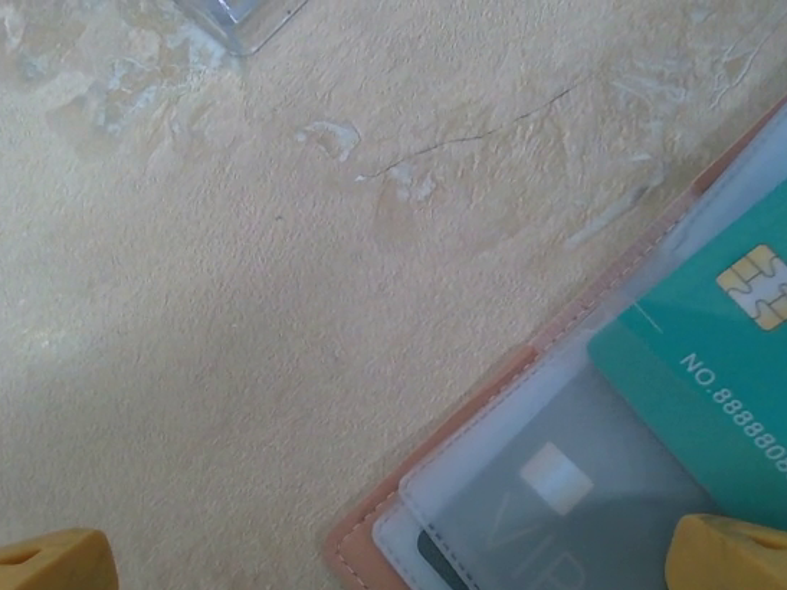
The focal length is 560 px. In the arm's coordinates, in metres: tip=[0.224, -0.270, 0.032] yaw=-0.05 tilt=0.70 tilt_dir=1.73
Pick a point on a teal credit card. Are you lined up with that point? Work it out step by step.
Teal credit card: at (727, 359)
Going straight down, the gripper lands at: (400, 535)
Gap right in the picture: about 0.055 m
Gap up in the picture: about 0.029 m
Picture right, in the arm's axes = (cos(yaw), sin(yaw)) = (cos(-0.05), sin(-0.05)) = (0.999, -0.050)
Picture up, in the arm's axes = (-sin(yaw), cos(yaw)) = (0.050, 0.999)
Move = gap right * picture right + gap up * picture up = 0.055 * (0.999, -0.050) + 0.029 * (0.050, 0.999) = (0.056, 0.026) m
Goal = tip + move = (0.224, -0.270) + (0.056, 0.026) = (0.280, -0.244) m
Length of the move = sqrt(0.056^2 + 0.026^2) = 0.062 m
Lined up (within 0.02 m)? 0.062 >= 0.02, so no
